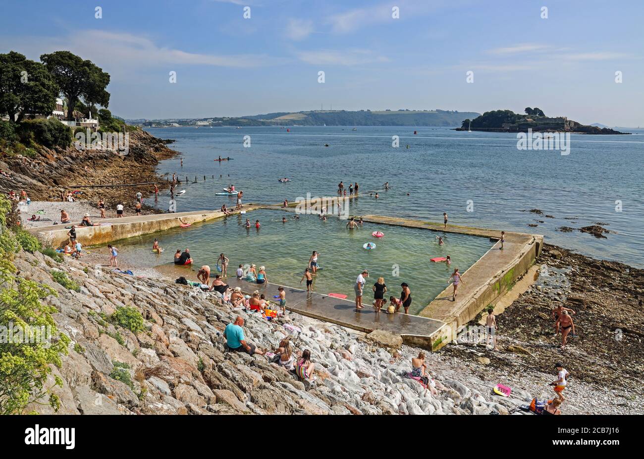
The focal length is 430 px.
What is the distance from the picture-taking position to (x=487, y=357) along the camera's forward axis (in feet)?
49.3

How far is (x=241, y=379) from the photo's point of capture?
9.45m

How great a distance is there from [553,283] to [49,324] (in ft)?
79.1

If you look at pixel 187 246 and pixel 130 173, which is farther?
pixel 130 173

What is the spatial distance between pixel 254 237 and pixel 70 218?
45.3ft

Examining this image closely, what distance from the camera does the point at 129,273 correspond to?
19469mm

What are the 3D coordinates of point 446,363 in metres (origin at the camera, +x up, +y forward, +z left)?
(-4.46, 14.41, -4.16)

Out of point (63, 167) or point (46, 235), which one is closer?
point (46, 235)

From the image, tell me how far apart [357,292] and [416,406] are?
6.82 metres

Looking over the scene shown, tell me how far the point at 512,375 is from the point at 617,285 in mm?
13913

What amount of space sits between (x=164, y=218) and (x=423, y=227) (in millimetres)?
18886

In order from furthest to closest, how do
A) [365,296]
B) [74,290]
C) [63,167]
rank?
[63,167] → [365,296] → [74,290]

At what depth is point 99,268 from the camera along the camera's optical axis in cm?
1589

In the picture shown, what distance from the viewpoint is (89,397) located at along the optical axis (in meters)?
6.63

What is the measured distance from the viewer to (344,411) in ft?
31.4

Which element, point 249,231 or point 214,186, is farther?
point 214,186

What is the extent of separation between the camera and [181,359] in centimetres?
969

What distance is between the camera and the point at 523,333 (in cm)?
1755

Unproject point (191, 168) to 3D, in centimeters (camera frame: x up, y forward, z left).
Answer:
(1076, 7650, 2306)

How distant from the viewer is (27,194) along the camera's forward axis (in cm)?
3912

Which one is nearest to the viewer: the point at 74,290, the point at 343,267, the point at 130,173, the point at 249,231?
the point at 74,290

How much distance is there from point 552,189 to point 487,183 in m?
8.66

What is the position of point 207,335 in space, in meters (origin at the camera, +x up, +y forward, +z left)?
(-2.94, 11.93, 3.16)
